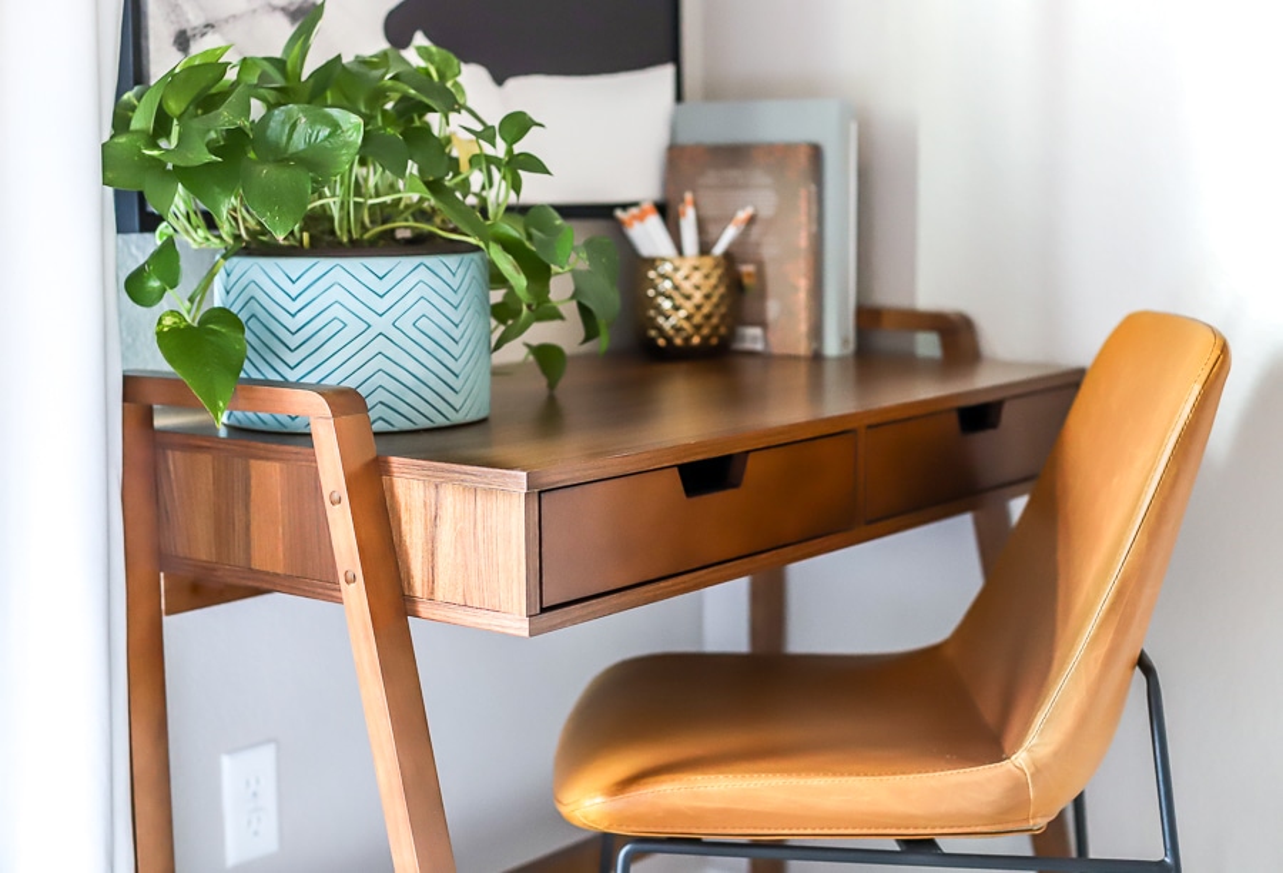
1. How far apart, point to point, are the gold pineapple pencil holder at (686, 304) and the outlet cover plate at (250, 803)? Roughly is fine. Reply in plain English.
They're about 2ft apart.
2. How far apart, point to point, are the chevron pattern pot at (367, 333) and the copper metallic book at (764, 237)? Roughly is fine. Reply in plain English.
They're about 2ft apart.
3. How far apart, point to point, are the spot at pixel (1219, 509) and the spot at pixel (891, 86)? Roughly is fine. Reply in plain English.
They're about 2ft apart.
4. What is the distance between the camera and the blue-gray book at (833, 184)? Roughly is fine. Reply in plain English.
The depth is 8ft.
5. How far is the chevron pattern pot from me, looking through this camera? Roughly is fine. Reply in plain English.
The camera is 6ft from the chevron pattern pot.
